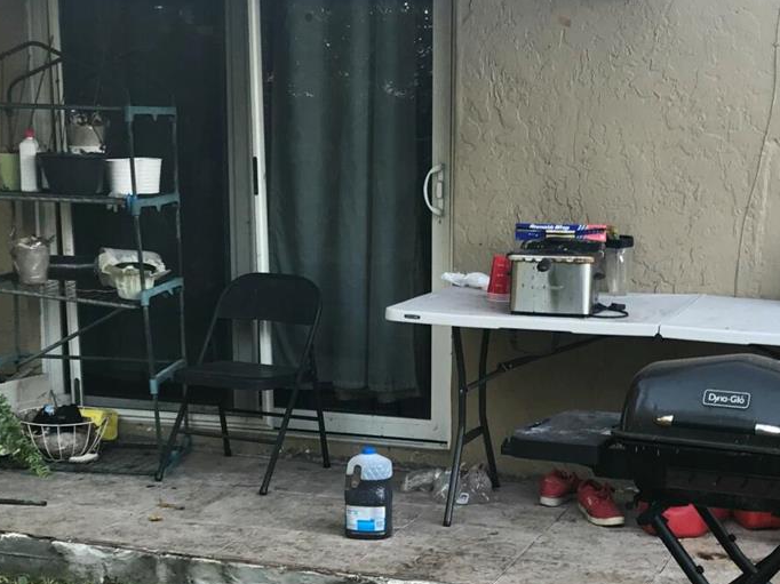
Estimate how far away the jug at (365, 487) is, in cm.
465.4
